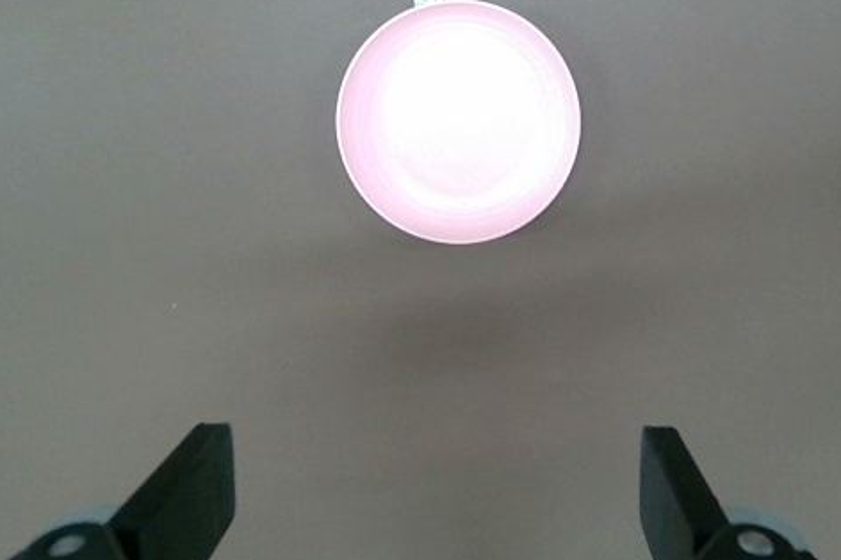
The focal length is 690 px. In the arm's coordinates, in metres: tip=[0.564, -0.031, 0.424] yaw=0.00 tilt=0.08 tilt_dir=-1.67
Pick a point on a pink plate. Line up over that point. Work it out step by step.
Pink plate: at (460, 109)
Going straight down, the gripper lands at: (474, 169)
Offset right in the picture ≈ -0.010 m
Offset up in the picture ≈ 0.051 m
Picture right, in the arm's axes = (cos(yaw), sin(yaw)) = (cos(0.00), sin(0.00)) = (1.000, 0.000)
Picture up, in the arm's axes = (-sin(yaw), cos(yaw)) = (0.000, 1.000)
Move = offset right × picture right + offset up × picture up = -0.010 × (1.000, 0.000) + 0.051 × (0.000, 1.000) = (-0.010, 0.051) m
Goal = tip + move = (0.564, -0.031) + (-0.010, 0.051) = (0.554, 0.020) m
Length of the move = √((-0.010)² + 0.051²) = 0.052 m
Lined up before the move (within 0.02 m)? 0.052 ≥ 0.02, so no
